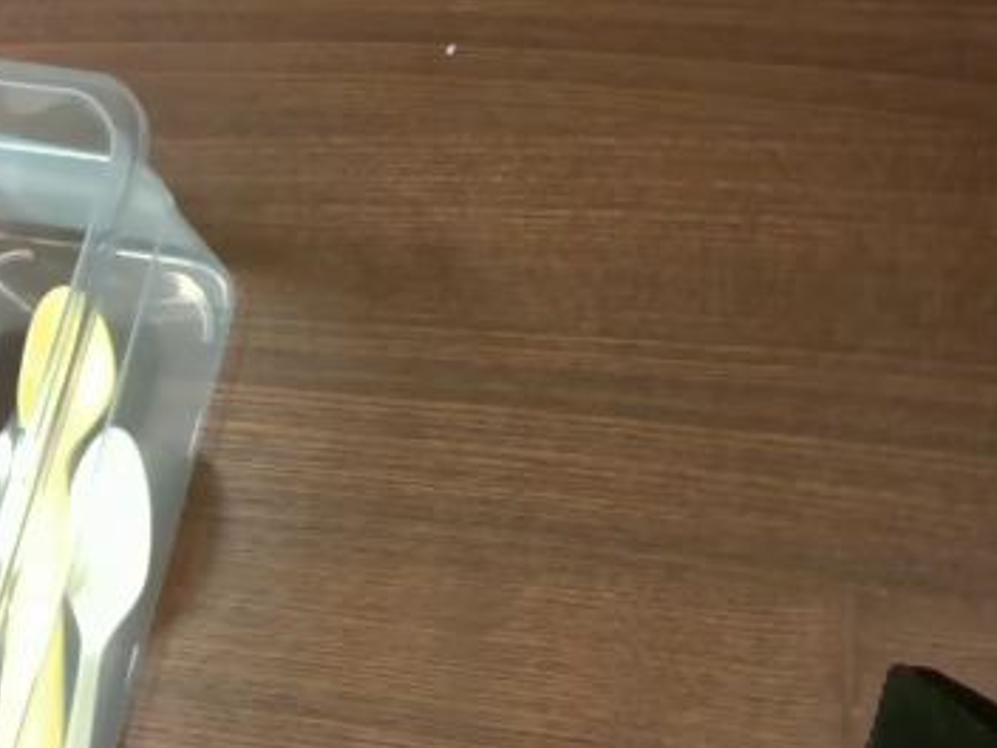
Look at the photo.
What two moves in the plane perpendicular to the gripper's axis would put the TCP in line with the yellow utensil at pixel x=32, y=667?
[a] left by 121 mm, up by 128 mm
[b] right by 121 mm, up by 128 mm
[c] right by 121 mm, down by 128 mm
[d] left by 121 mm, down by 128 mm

d

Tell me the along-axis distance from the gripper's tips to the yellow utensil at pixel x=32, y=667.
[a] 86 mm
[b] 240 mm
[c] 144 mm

c

